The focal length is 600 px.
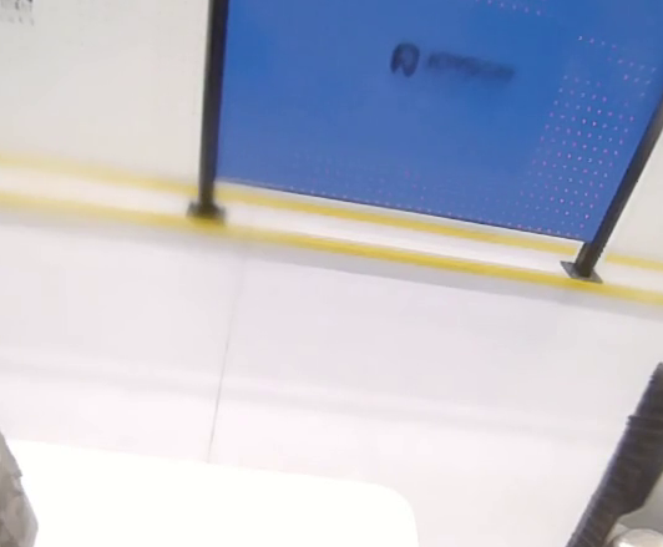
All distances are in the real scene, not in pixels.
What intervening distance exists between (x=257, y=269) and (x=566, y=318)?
1015 millimetres

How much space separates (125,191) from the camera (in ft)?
7.081

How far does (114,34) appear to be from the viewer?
6.426ft

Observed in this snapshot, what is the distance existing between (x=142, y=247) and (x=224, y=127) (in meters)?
0.490

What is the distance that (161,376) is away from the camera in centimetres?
144.0

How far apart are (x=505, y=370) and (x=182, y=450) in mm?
922

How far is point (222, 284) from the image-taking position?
71.09 inches

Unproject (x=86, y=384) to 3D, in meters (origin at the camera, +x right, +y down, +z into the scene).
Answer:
(-0.583, 0.259, 1.381)

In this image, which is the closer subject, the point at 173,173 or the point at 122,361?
the point at 122,361

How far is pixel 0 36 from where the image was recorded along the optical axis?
1960mm

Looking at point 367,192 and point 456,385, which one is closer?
point 456,385

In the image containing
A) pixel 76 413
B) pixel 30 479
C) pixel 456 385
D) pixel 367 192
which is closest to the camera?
pixel 30 479

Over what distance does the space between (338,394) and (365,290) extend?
1.581 feet

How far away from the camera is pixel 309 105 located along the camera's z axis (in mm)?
2056

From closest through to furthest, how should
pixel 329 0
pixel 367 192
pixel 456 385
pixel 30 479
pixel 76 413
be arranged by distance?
pixel 30 479
pixel 76 413
pixel 456 385
pixel 329 0
pixel 367 192

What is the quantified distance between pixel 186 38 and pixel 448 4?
792 millimetres

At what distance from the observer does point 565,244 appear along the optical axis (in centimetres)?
233.9

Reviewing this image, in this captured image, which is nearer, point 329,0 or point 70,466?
point 70,466

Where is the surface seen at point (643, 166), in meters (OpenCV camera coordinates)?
(1.086, -0.371, 2.182)

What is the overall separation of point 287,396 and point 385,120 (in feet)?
3.469

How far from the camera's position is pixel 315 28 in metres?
1.952

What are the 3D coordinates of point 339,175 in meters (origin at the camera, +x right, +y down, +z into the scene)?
(0.020, -0.330, 2.167)

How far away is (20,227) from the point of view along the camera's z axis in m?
1.885
